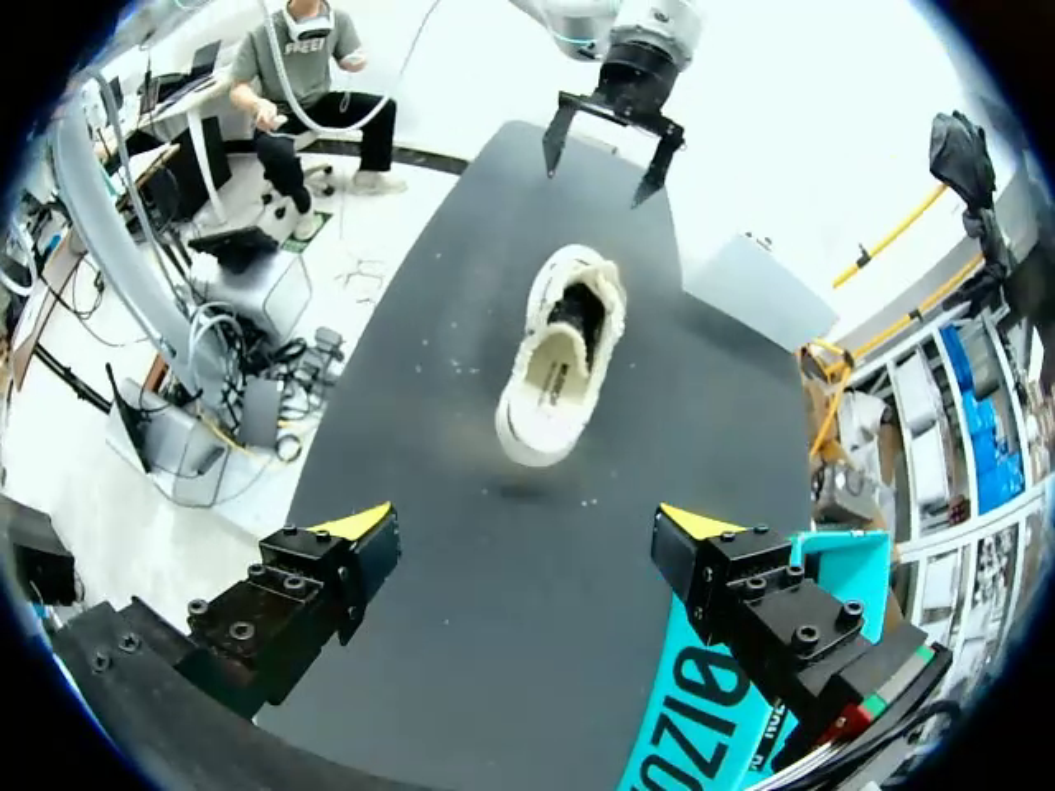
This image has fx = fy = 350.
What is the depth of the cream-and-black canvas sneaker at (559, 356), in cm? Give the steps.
Actual size ~ 7.9 cm
Opposite edges: (520, 346), (608, 370)
Apparent size = sqrt((608 - 520)**2 + (370 - 346)**2) = 91 px
Depth = focal length * actual size / apparent size = 350 * 7.9 / 91 = 30.4 cm
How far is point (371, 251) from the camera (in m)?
1.235
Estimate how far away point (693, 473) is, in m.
0.365
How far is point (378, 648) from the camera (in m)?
0.213
